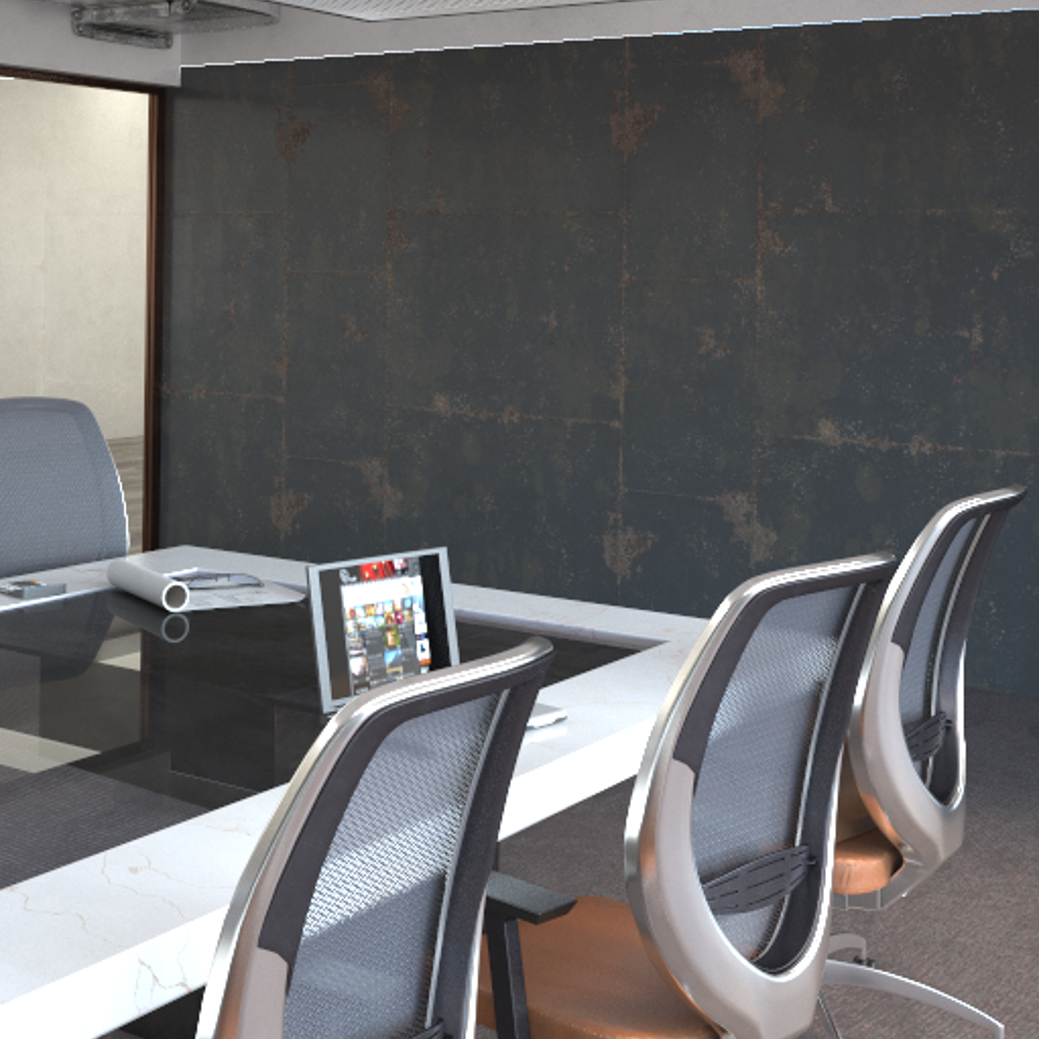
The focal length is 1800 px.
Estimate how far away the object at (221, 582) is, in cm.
451.4
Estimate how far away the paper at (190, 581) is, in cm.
443.5
